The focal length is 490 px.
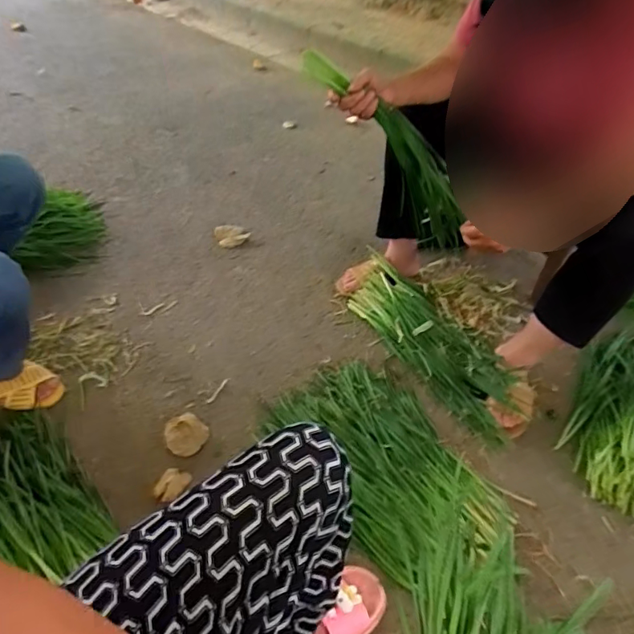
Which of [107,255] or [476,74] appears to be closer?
[476,74]

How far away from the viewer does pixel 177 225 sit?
1443 millimetres

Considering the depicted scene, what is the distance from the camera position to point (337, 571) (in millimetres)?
493

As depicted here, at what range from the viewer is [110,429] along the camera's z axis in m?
0.945

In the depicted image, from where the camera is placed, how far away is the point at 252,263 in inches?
52.36

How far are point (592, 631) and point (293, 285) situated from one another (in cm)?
91.0

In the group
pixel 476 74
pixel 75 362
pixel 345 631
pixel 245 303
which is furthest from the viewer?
pixel 245 303

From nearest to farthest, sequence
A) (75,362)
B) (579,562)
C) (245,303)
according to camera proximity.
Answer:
(579,562), (75,362), (245,303)

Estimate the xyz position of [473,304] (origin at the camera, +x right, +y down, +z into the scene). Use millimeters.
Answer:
(394, -31, 1248)

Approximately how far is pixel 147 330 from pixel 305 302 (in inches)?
15.07

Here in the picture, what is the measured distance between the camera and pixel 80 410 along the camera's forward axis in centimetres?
97.0

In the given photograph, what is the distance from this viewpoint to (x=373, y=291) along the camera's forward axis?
4.006 feet

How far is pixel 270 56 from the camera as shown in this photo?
100.46 inches

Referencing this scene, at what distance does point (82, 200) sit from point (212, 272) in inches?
19.99

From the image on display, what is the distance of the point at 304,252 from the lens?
1371 mm

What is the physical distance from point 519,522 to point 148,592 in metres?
0.698

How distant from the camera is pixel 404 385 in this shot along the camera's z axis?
106.2 centimetres

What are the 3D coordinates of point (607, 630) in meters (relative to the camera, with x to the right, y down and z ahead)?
(0.438, 0.472, 0.743)

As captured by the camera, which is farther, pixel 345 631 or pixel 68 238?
pixel 68 238

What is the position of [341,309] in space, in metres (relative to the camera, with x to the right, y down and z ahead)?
(0.060, -0.019, 1.210)

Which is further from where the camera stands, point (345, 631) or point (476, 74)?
point (476, 74)

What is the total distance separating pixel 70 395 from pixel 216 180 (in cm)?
89.8

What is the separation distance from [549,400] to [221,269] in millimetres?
843
